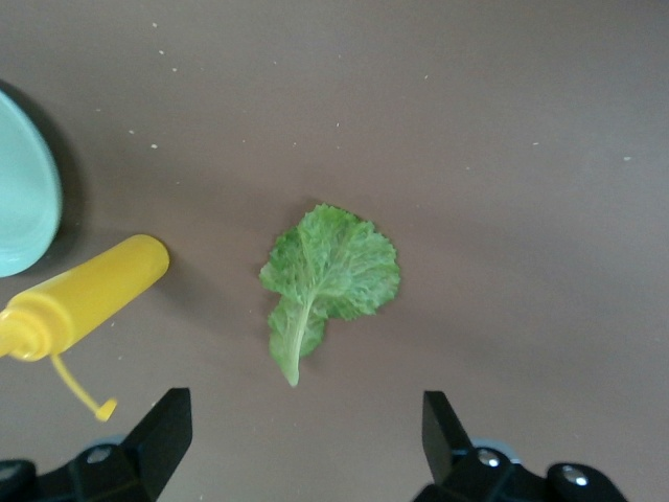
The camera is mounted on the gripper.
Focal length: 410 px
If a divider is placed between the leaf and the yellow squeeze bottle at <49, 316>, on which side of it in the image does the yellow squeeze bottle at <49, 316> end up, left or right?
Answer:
left
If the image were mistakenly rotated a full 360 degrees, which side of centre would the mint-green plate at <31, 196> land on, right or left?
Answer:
left
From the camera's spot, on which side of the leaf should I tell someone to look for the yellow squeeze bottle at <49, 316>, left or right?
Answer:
left
